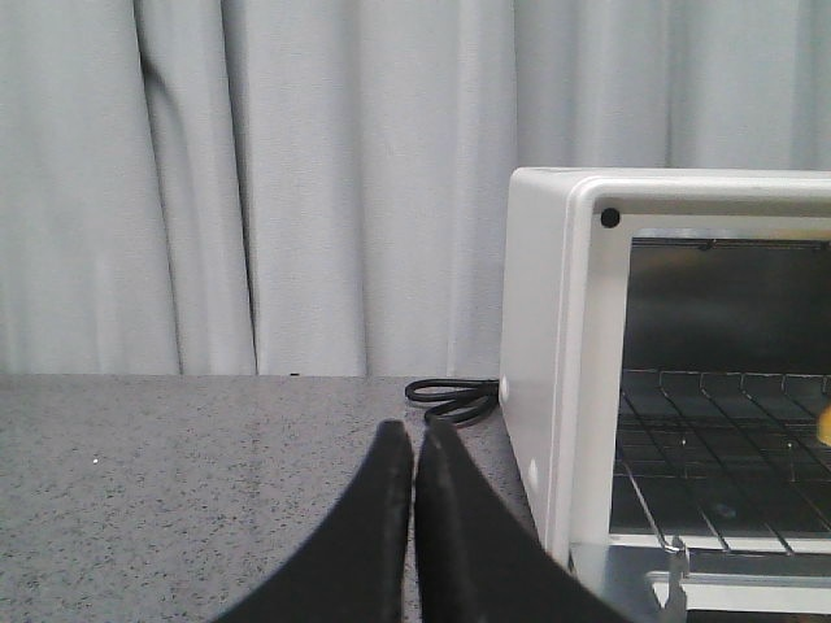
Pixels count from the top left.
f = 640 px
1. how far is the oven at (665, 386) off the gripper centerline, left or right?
0.169 meters to the right to line up with the oven at (665, 386).
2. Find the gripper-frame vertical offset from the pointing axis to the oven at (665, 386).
In the end effector's frame, the vertical correction needed to align with the oven at (665, 386) is 0.139 meters down.
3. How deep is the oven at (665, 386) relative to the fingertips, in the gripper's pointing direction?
Close to 0.275 meters.
